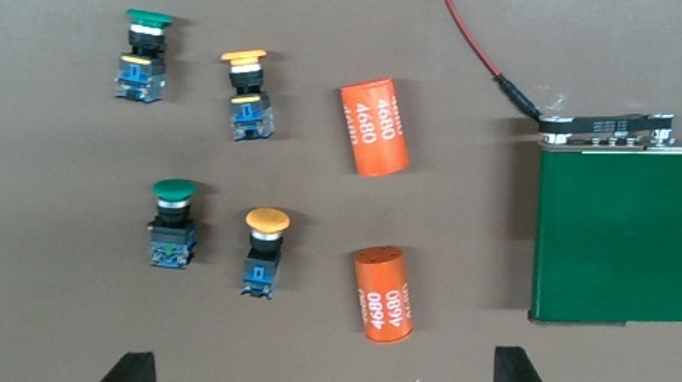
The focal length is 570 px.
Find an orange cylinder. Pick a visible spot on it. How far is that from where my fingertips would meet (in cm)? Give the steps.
Where the fingertips would meet: pixel (328, 362), depth: about 16.4 cm
Orange cylinder: pixel (381, 264), depth: about 51.1 cm
Forward = object depth - fingertip depth = 51.1 - 16.4 = 34.7 cm
Right of the fingertips: about 2.5 cm
Down from the fingertips: about 4.3 cm
Distance = sqrt(forward^2 + right^2 + down^2) = sqrt(34.7^2 + 2.5^2 + 4.3^2) = 35.1 cm
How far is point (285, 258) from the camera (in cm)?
55.6
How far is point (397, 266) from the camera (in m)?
0.52
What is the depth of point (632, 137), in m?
0.48
